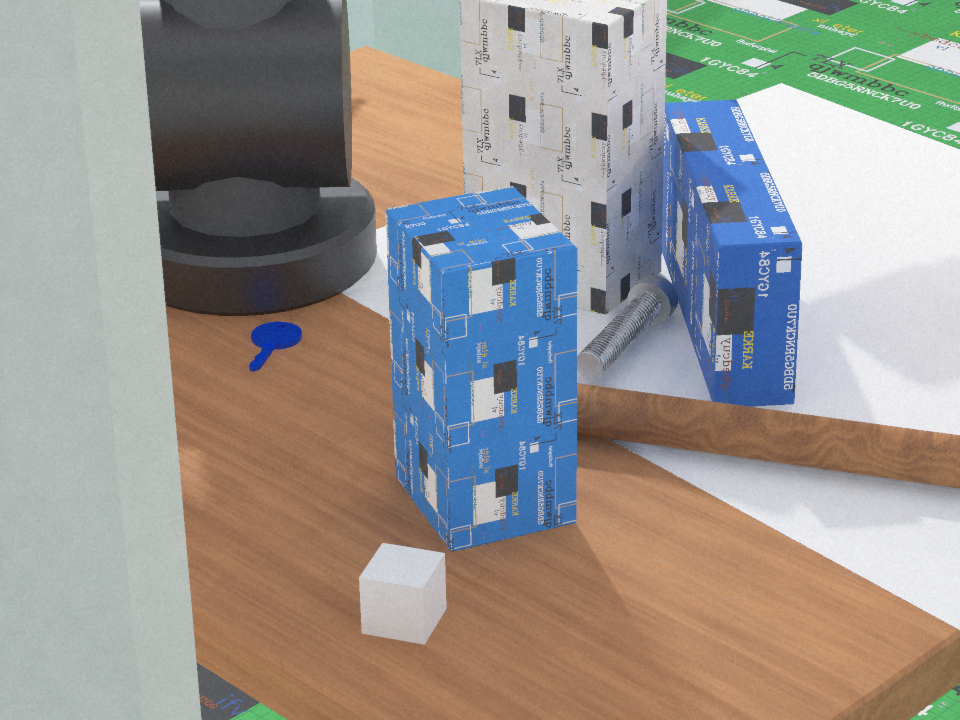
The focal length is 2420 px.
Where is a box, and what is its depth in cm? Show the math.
Location: (483, 365)
Edge pixels: (479, 192), (492, 541)
Apparent span = √((492 − 479)² + (541 − 192)²) = 349 px
Real span ≈ 15.8 cm
Distance = focal length × real span ÷ apparent span = 2420 × 15.8 ÷ 349 = 109.6 cm
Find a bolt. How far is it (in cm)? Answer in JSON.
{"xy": [628, 324], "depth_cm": 124.8}
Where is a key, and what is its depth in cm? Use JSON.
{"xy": [273, 340], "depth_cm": 127.4}
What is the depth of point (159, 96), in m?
1.263
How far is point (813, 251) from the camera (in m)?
1.365
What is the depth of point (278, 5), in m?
1.276
